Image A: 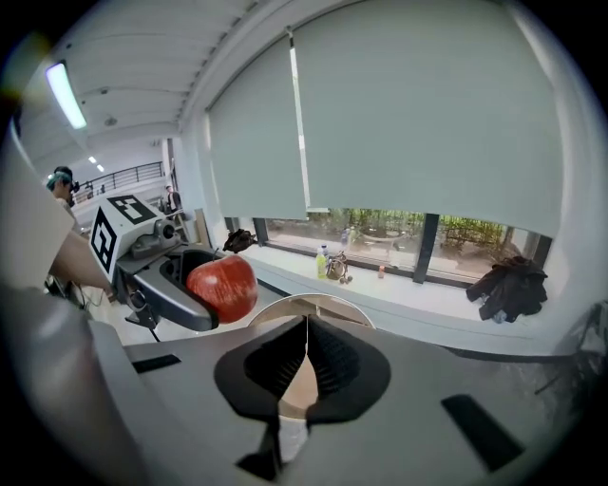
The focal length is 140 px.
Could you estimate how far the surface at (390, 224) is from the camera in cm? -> 107.5
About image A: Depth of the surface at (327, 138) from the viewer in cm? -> 92.8
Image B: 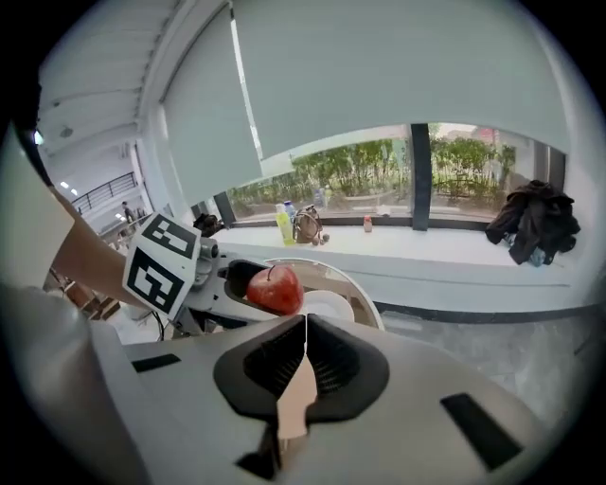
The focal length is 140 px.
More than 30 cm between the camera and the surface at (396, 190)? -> yes
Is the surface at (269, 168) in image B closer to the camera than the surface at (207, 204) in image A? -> yes
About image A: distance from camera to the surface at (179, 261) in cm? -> 15.7
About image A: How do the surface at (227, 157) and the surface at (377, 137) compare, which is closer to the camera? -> surface at (377, 137)
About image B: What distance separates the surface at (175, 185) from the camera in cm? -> 180.2
